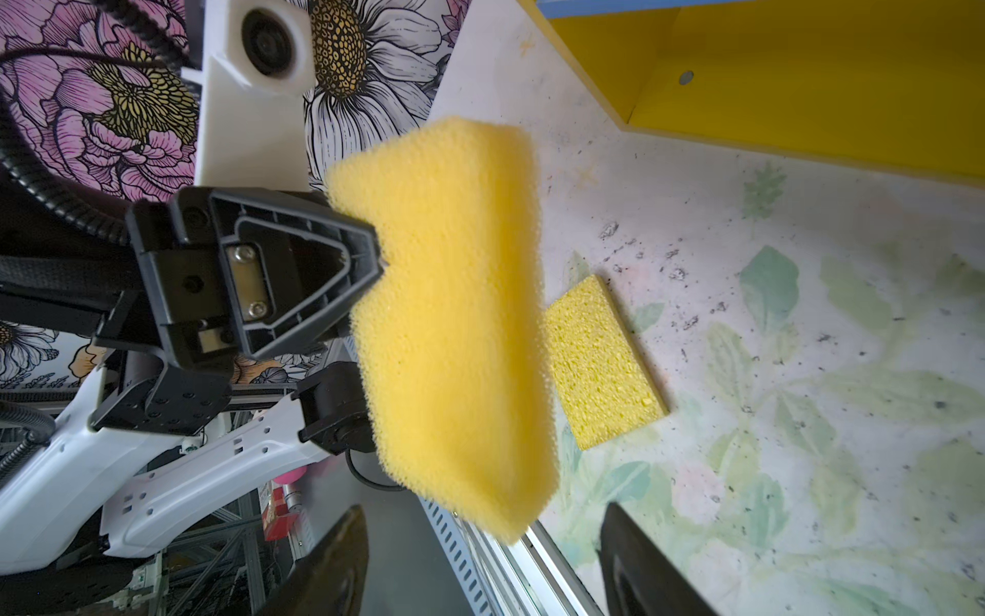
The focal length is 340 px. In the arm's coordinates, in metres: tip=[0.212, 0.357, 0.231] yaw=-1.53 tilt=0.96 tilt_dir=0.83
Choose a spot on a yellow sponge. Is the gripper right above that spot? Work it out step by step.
Yellow sponge: at (610, 399)
Going straight down, the gripper lands at: (516, 508)
Gap right in the picture ≈ -0.054 m, ignoring height (the point only appears right of the landing spot because of the viewpoint)
Gap up in the picture ≈ 0.023 m
Picture right, in the arm's axes = (cos(yaw), sin(yaw)) = (cos(-1.53), sin(-1.53)) = (0.041, -0.999)
Picture up, in the arm's axes = (-sin(yaw), cos(yaw)) = (0.999, 0.041)
Move = gap right × picture right + gap up × picture up = -0.054 × (0.041, -0.999) + 0.023 × (0.999, 0.041) = (0.021, 0.055) m
Goal = tip + move = (0.212, 0.357) + (0.021, 0.055) = (0.233, 0.412) m
Distance to move = √(0.021² + 0.055²) = 0.059 m
Lined up (within 0.02 m)? 0.059 ≥ 0.02, so no
